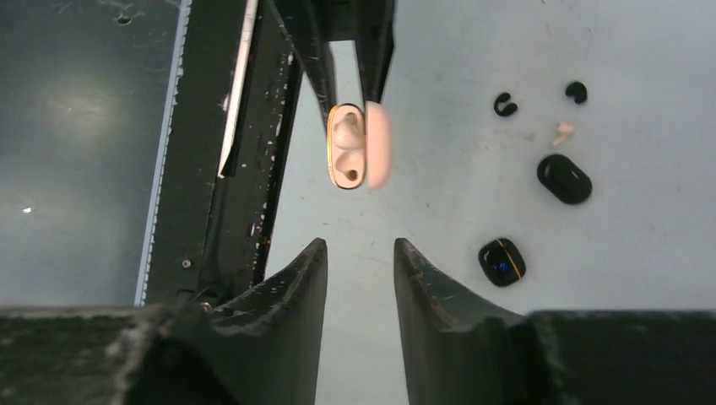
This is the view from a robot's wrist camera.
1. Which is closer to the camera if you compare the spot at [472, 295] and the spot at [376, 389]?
The nearer one is the spot at [472, 295].
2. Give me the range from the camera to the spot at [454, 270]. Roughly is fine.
Looks like 0.42 m.
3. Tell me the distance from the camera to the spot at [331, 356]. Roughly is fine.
I'd estimate 0.43 m.
